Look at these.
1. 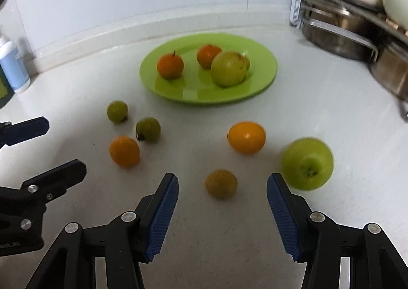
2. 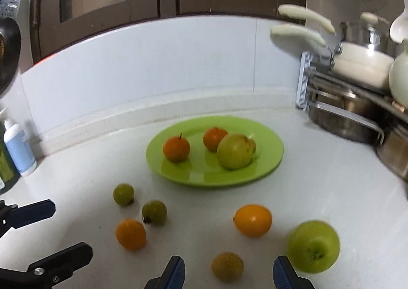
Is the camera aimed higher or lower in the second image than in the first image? higher
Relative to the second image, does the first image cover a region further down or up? down
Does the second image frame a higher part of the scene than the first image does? yes
